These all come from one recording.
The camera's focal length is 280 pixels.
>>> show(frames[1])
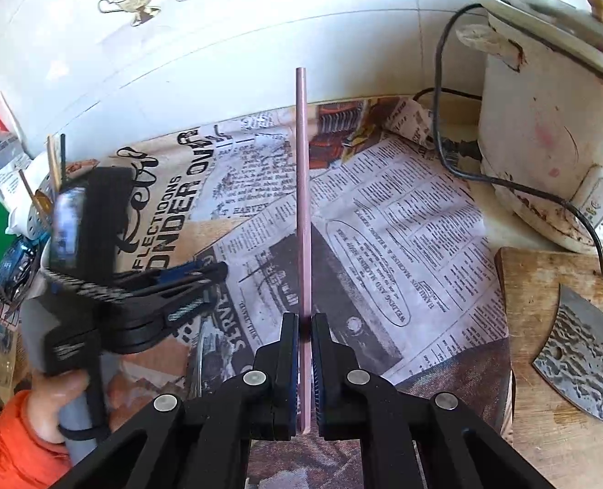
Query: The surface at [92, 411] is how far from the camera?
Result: 116 mm
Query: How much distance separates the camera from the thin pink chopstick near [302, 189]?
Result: 146 mm
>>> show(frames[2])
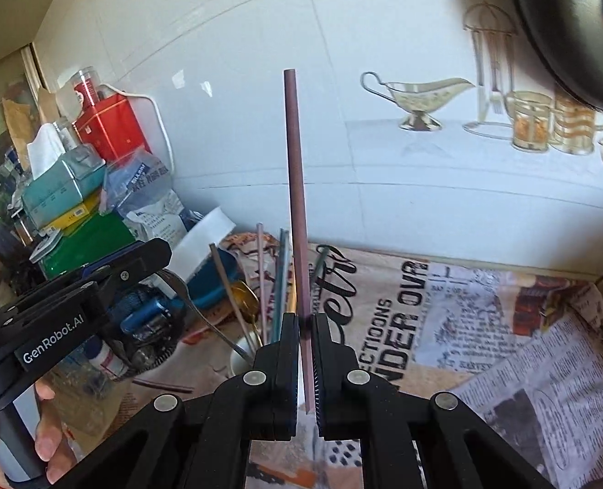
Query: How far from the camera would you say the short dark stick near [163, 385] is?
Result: 405 mm
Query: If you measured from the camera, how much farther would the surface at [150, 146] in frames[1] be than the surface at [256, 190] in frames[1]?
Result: 58 mm
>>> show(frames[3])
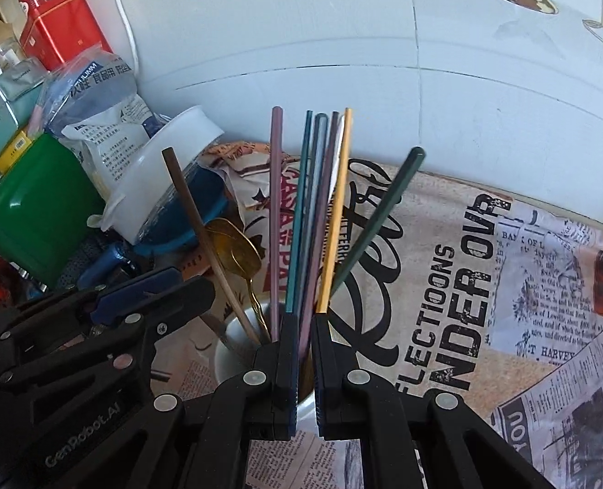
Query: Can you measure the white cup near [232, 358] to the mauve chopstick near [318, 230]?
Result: 118 mm
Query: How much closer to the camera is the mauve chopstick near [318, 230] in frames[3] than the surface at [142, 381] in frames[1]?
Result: 107 mm
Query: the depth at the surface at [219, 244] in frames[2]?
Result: 477 mm
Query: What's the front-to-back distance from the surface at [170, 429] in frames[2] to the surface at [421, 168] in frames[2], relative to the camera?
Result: 286 mm
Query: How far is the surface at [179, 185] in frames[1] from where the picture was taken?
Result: 413 mm
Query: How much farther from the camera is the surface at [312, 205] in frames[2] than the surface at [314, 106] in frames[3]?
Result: 170 mm
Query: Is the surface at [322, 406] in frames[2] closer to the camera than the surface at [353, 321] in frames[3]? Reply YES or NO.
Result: YES
